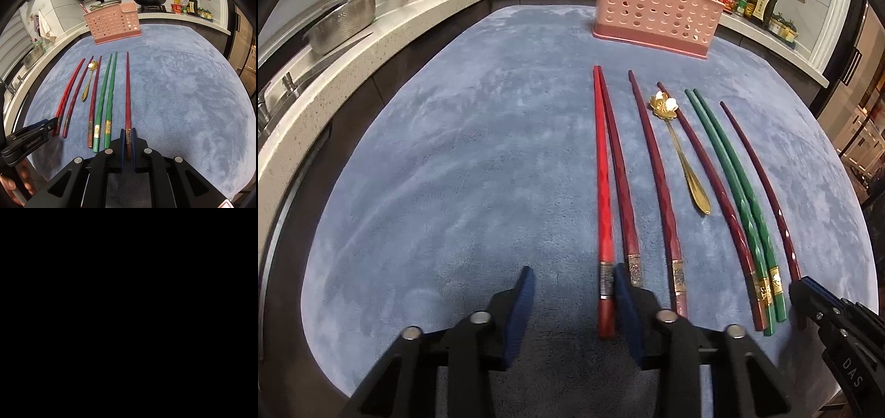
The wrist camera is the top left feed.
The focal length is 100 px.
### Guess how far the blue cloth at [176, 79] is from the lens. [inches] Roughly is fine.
About 6 in from the camera.

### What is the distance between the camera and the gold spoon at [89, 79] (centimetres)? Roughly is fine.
That's 20 cm.

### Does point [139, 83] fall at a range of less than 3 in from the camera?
No

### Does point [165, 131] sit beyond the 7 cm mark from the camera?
Yes

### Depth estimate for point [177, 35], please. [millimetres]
258 mm.

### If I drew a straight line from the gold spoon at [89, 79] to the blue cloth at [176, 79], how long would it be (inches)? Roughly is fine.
Approximately 7 in.

